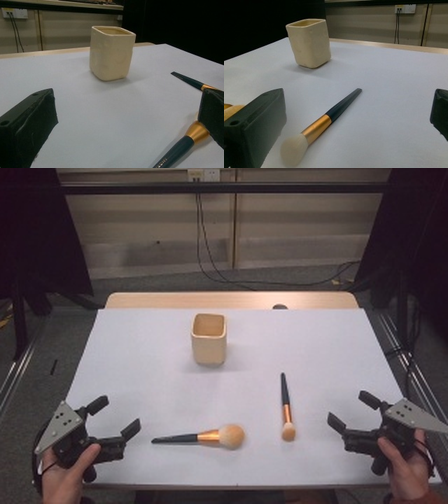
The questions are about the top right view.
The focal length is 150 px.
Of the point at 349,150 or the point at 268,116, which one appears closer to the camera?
the point at 268,116

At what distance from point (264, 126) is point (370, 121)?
178mm

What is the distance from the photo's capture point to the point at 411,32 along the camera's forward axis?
1.341 meters

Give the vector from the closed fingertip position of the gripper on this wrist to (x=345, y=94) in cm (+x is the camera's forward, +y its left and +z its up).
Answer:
(17.9, -0.4, -1.3)

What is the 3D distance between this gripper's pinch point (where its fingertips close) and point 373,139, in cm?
11.4

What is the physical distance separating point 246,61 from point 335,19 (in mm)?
1360

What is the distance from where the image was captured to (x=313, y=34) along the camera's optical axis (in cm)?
35.7

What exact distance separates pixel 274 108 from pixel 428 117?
0.712ft

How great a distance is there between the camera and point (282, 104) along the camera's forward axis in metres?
0.089

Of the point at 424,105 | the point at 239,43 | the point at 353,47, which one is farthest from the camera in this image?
the point at 239,43

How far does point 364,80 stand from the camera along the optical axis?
0.323 m

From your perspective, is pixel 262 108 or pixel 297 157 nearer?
pixel 262 108

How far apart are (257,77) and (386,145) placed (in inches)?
13.88

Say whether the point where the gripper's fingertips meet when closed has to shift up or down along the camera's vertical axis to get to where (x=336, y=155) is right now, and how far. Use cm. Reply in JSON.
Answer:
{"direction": "down", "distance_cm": 8.1}

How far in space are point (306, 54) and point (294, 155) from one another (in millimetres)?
251

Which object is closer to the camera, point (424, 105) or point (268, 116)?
point (268, 116)

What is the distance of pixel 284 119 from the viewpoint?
0.297ft

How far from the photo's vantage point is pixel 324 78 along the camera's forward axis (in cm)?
35.1

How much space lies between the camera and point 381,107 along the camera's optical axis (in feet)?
0.808

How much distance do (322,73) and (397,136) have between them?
0.755 ft

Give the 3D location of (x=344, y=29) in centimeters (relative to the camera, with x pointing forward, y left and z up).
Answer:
(168.6, -9.2, 60.4)

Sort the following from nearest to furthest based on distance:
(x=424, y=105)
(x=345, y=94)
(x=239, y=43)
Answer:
(x=424, y=105) < (x=345, y=94) < (x=239, y=43)

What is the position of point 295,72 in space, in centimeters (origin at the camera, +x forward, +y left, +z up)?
(39.8, 10.3, 3.0)

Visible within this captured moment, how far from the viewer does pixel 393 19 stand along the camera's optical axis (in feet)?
4.454

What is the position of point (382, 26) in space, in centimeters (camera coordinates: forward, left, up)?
(143.9, -45.0, 55.7)

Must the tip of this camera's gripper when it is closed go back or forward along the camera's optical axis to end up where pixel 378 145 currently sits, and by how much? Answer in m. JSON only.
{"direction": "forward", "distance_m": 0.078}

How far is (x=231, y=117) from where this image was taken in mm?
67
